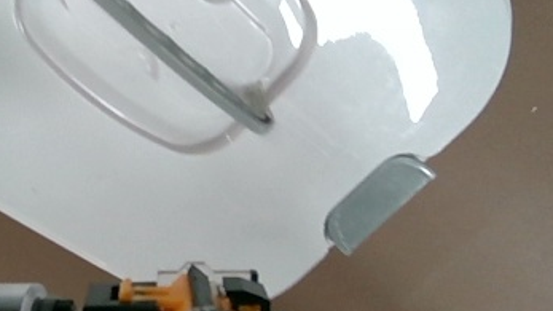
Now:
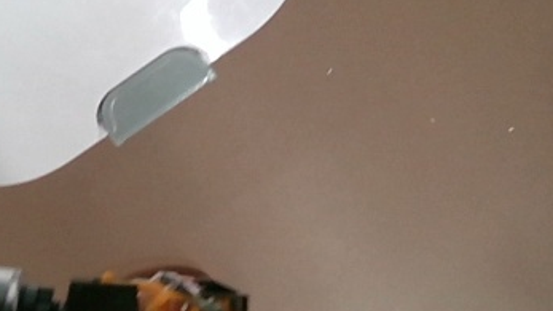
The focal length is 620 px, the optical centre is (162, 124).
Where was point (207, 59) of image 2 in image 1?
[424, 159]
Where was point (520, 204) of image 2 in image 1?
out of view
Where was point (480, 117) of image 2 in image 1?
out of view
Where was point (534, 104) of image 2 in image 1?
out of view
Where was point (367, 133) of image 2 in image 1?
out of view
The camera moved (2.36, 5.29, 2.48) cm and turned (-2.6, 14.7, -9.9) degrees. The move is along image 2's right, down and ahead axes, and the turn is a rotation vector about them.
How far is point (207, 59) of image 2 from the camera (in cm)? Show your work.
In image 1: (424, 159)
Lens distortion: small
With the camera's turn undone = (424, 159) rotated by (2.6, -14.7, 9.9) degrees = (245, 158)
Disparity in y = 158 - 59 = 99 px
Pixels from centre = 158 - 124 = 34 px
Depth = (focal length · move down - pixels from centre · move ahead) / disparity = (620 · 5.29 - 34 · 2.48) / 99 = (3279.8 - 84.32) / 99 = 3195.48 / 99 = 32.3 cm
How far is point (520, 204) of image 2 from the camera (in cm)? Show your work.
In image 1: out of view, so can't triangulate
Estimated depth ≈ 80.5 cm
